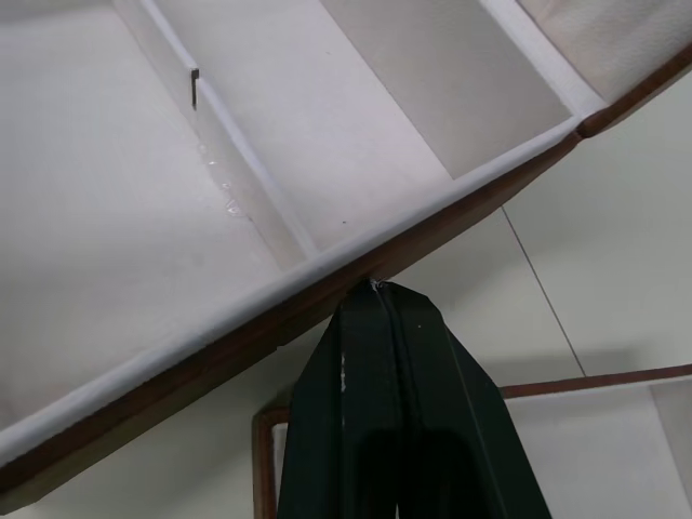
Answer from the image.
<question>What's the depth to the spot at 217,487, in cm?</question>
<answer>10.9 centimetres.</answer>
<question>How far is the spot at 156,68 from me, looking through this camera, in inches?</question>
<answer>I'd say 5.6 inches.</answer>
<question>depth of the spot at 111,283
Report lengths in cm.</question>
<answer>11.8 centimetres, roughly.</answer>
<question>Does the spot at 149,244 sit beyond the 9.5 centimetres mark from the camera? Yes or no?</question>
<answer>Yes.</answer>
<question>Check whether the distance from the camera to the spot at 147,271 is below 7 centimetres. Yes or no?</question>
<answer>No.</answer>
